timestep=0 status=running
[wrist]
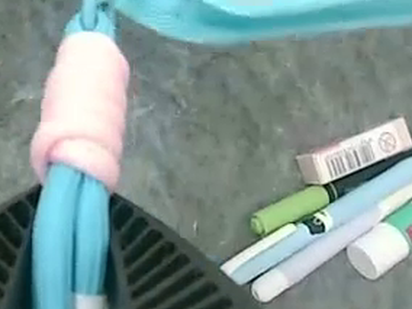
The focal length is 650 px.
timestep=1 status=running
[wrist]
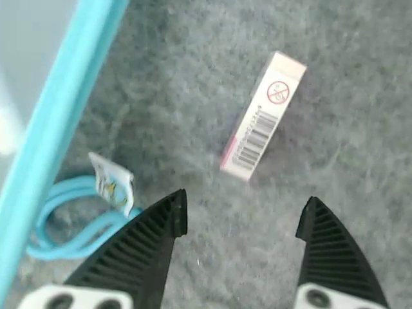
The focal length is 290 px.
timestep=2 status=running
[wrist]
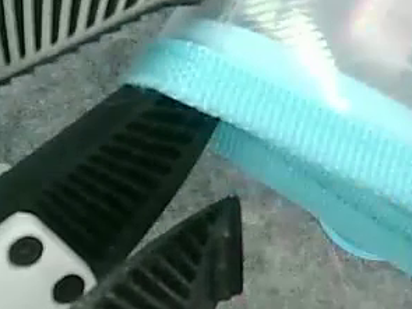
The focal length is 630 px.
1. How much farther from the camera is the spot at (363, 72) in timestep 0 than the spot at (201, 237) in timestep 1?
19.3 cm
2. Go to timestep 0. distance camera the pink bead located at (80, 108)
Approx. 12.5 cm
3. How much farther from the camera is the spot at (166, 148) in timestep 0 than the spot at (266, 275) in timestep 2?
6.7 cm
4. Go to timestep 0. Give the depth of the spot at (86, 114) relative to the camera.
Approx. 12.4 cm
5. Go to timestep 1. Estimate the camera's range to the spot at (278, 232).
Approx. 17.2 cm
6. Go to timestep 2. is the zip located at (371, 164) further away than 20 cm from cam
Nope
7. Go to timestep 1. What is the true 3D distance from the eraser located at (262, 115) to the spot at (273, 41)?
Approx. 4.1 cm
